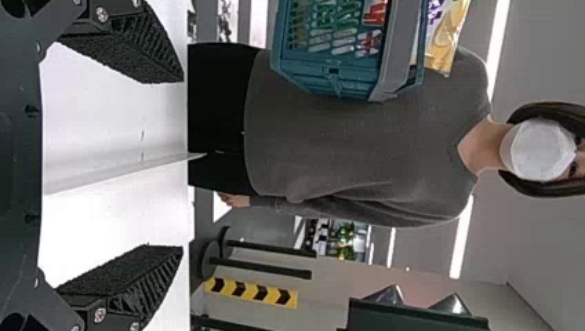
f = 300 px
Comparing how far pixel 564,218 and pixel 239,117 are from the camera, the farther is pixel 564,218.
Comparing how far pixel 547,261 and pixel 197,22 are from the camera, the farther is pixel 547,261.
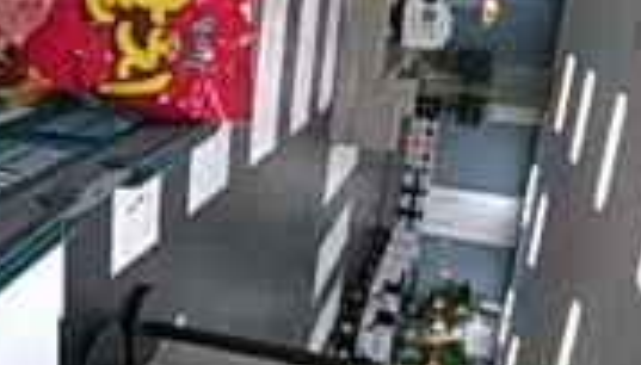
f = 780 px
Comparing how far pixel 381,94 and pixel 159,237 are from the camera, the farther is pixel 381,94.
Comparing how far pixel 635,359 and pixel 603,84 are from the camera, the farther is pixel 603,84.
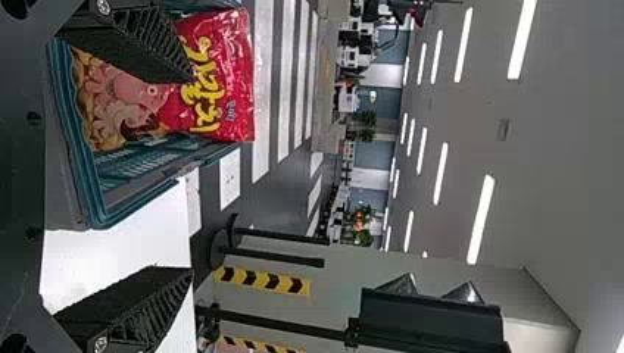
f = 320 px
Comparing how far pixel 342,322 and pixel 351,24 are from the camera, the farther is pixel 351,24.
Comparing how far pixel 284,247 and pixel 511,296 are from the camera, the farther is pixel 284,247.
